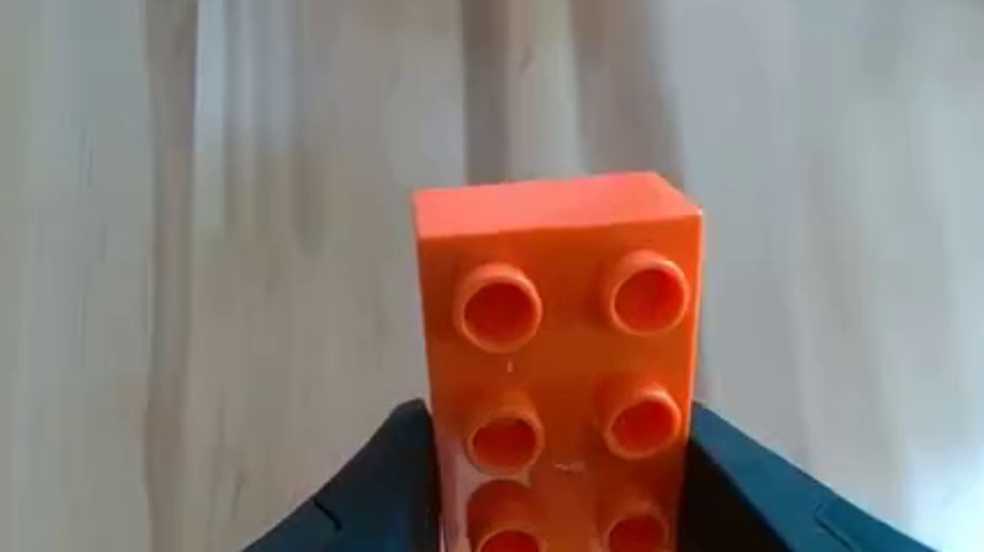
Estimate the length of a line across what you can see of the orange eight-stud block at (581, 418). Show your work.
True size ≈ 2.9 cm
Edges: (434, 431), (687, 410)
Size in pixels = sqrt((687 - 434)^2 + (431 - 410)^2) = 254 px
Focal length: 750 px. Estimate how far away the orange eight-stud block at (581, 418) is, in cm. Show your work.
Distance = focal length * true size / size in pixels = 750 * 2.9 / 254 = 8.6 cm
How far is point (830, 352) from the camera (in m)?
0.29
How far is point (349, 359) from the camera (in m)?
0.23
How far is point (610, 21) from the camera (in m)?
0.29
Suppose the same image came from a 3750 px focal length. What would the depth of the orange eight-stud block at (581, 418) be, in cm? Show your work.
Distance = focal length * true size / size in pixels = 3750 * 2.9 / 254 = 42.8 cm
